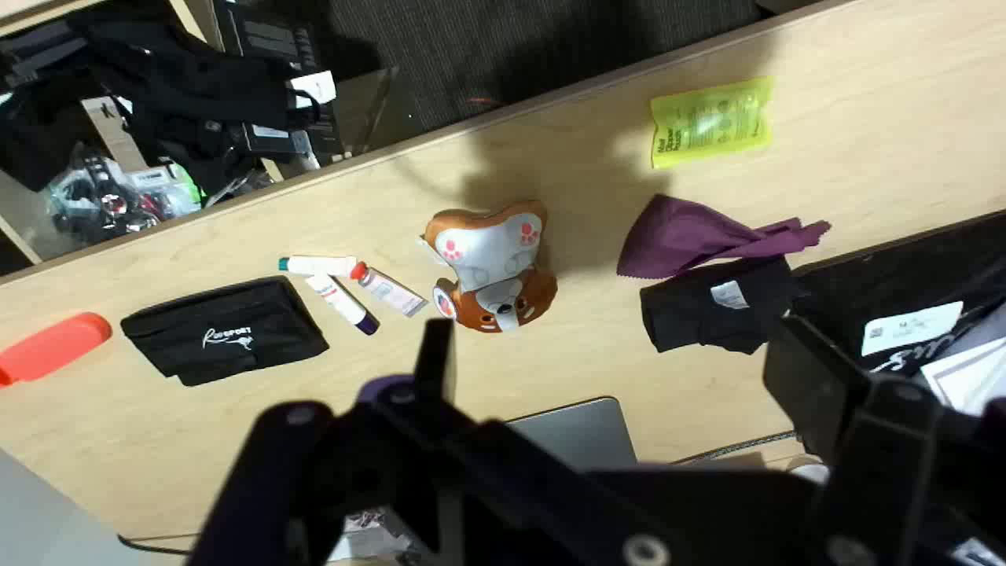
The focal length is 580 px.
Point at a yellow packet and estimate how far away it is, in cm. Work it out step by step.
Position in the image: (711, 122)
Endpoints: (653, 134), (766, 111)
Apparent span = sqrt((766 - 653)**2 + (134 - 111)**2) = 115 px
Physical span ~ 9.0 cm
Distance = focal length * physical span / apparent span = 580 * 9.0 / 115 = 45.4 cm
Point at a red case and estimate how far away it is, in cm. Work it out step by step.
Position in the image: (55, 346)
Endpoints: (42, 329), (61, 368)
Apparent span = sqrt((61 - 42)**2 + (368 - 329)**2) = 43 px
Physical span ~ 4.3 cm
Distance = focal length * physical span / apparent span = 580 * 4.3 / 43 = 58.0 cm
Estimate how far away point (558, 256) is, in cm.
55.7
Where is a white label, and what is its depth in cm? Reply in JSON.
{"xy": [729, 295], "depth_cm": 52.9}
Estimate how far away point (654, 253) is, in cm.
54.4
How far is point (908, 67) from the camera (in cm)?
45.7
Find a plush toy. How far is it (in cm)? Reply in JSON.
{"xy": [495, 267], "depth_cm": 48.6}
